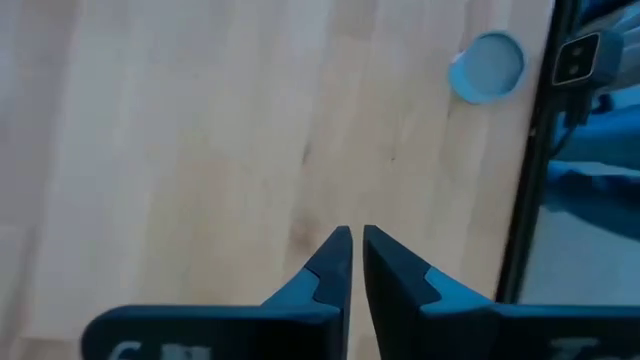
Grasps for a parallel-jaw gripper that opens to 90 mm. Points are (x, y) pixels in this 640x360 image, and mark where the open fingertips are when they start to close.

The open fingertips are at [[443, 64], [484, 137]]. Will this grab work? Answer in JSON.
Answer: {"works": false, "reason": "slips"}

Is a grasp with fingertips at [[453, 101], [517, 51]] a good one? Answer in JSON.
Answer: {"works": true}

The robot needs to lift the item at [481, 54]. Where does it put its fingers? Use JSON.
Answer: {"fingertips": [[464, 34], [498, 108]]}

